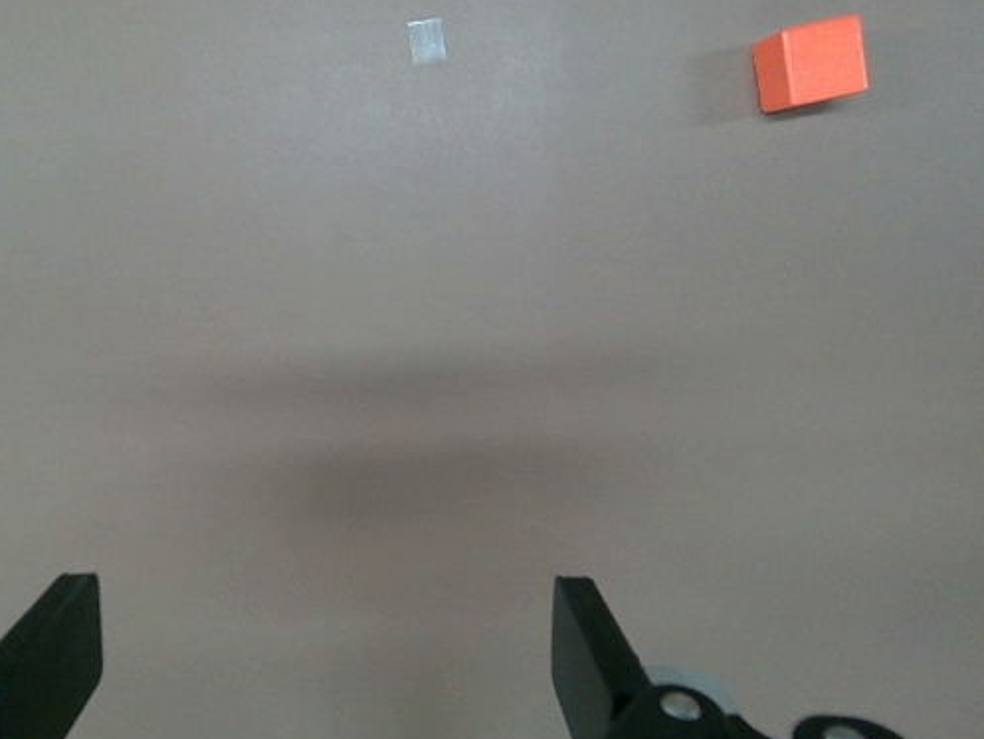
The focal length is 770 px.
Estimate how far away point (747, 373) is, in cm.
56.4
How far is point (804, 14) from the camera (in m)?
0.527
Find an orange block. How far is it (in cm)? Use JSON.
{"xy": [810, 64], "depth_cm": 49.6}
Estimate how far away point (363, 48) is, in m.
0.551
